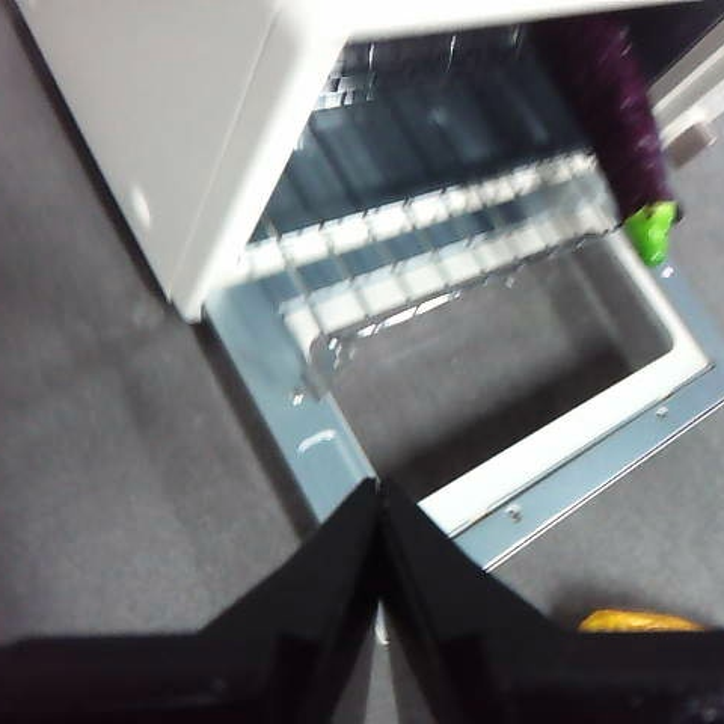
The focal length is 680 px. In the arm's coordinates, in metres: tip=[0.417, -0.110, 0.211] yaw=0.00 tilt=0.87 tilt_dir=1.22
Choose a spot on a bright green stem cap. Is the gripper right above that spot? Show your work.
Bright green stem cap: at (646, 227)
Going straight down, the gripper lands at: (204, 622)
Error right in the picture ~ 0.187 m
Error up in the picture ~ 0.186 m
Picture right, in the arm's axes = (cos(yaw), sin(yaw)) = (cos(0.00), sin(0.00)) = (1.000, 0.000)
Picture up, in the arm's axes = (-sin(yaw), cos(yaw)) = (0.000, 1.000)
Move = error right * picture right + error up * picture up = 0.187 * (1.000, 0.000) + 0.186 * (0.000, 1.000) = (0.187, 0.186) m
Target = tip + move = (0.417, -0.110) + (0.187, 0.186) = (0.604, 0.076) m
Distance to move = sqrt(0.187**2 + 0.186**2) = 0.264 m
Lined up (within 0.02 m)? 0.264 >= 0.02, so no
